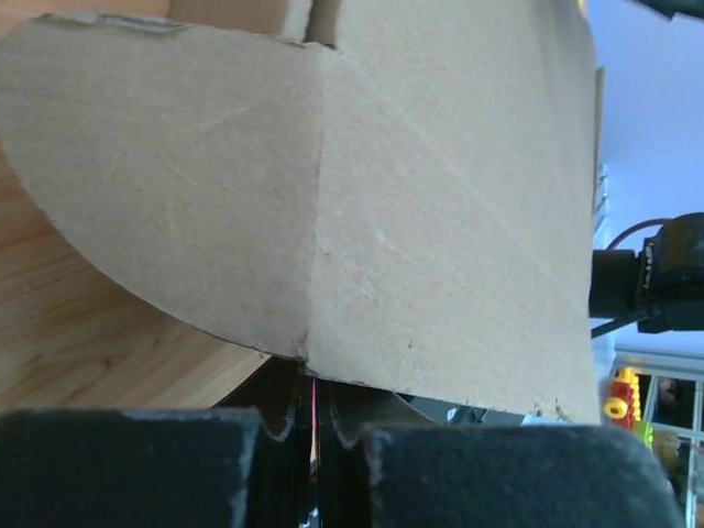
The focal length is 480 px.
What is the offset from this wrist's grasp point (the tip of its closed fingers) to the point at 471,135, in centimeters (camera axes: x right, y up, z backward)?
(4.9, 5.9, -0.4)

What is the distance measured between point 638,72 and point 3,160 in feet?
2.34

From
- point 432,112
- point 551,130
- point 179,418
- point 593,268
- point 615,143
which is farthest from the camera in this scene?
point 615,143

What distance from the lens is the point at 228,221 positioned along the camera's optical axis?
0.274 feet

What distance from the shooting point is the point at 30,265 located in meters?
0.11

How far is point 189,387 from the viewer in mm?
141

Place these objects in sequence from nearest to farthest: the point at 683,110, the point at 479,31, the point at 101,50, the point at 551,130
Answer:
1. the point at 101,50
2. the point at 479,31
3. the point at 551,130
4. the point at 683,110

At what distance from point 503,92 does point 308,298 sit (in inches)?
5.17

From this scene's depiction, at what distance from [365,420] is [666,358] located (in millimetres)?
814

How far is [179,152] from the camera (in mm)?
81

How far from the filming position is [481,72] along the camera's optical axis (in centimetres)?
16.5

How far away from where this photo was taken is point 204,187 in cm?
8.2

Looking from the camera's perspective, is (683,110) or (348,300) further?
(683,110)

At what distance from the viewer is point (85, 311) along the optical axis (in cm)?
11.6

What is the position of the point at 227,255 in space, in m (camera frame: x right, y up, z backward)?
(-0.022, 0.001, -0.083)

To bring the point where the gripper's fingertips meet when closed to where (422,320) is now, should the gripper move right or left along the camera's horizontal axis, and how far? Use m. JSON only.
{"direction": "right", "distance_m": 0.029}

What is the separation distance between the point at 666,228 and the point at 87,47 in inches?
17.26

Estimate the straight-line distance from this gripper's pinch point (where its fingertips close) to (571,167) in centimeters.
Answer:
17.8

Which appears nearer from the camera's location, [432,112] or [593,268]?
[432,112]

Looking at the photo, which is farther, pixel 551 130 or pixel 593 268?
pixel 593 268

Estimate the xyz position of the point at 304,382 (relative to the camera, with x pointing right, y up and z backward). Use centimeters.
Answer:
(-0.9, -2.3, -9.2)

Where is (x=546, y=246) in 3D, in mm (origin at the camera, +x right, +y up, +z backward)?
(83, 7, -211)

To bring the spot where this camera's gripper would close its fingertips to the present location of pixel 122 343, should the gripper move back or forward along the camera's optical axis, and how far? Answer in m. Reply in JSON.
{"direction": "back", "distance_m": 0.025}

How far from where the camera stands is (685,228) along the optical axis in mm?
385

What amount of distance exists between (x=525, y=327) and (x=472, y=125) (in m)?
0.08

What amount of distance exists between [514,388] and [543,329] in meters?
0.04

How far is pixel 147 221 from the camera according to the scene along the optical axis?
79 millimetres
